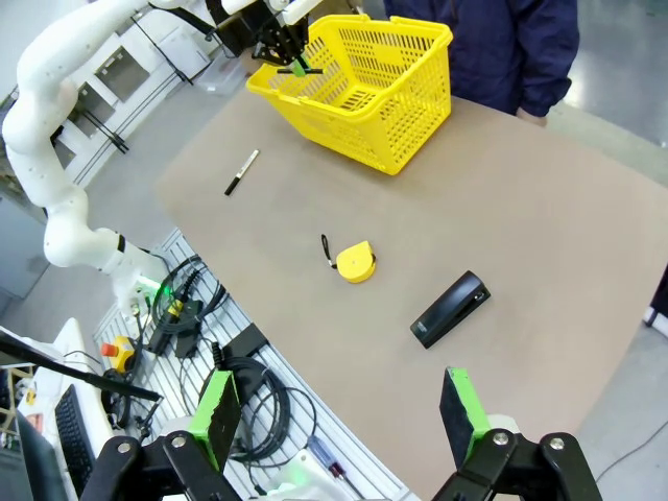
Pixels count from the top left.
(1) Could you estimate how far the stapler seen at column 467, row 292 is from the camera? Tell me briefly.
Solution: Approximately 46.7 cm.
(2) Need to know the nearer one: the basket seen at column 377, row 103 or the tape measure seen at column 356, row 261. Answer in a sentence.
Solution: The basket is nearer the lens.
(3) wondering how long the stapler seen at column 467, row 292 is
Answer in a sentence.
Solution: It's 11.2 cm long.
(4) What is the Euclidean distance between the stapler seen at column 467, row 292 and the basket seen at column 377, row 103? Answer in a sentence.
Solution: It comes to 28.6 cm.
